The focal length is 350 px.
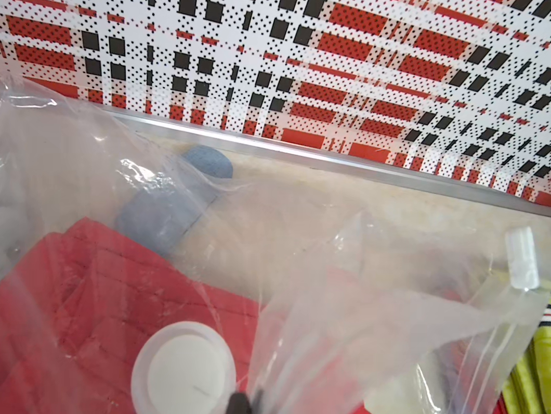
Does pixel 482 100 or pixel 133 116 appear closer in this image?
pixel 133 116

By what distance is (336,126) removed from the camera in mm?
543

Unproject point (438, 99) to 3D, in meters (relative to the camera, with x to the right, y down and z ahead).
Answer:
(0.228, -0.142, 0.516)

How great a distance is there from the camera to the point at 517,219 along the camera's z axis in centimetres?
58.4

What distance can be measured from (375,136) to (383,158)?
0.158 feet

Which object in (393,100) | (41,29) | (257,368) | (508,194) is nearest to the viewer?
(257,368)

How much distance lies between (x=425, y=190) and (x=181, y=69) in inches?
15.89

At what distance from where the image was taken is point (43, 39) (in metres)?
0.399

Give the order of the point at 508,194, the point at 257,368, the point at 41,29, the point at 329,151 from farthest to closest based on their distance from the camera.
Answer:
the point at 508,194
the point at 329,151
the point at 41,29
the point at 257,368

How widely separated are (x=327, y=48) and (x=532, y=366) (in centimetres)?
38.0

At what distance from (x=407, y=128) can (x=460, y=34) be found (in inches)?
5.47

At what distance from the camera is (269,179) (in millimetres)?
461

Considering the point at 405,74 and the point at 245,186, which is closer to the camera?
the point at 245,186

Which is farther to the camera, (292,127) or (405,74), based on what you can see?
(292,127)

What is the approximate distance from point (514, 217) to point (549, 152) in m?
0.121

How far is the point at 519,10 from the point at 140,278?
0.490 m

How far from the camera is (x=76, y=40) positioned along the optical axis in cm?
40.5

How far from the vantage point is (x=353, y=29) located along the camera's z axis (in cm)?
42.9

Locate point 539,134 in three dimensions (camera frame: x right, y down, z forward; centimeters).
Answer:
(40.5, -10.4, 57.7)

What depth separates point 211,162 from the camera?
0.399 meters

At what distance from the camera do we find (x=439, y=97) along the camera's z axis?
0.514 meters

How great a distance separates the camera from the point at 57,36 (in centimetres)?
39.8

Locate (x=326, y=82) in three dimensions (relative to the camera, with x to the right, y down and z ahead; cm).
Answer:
(6.7, -15.8, 48.3)
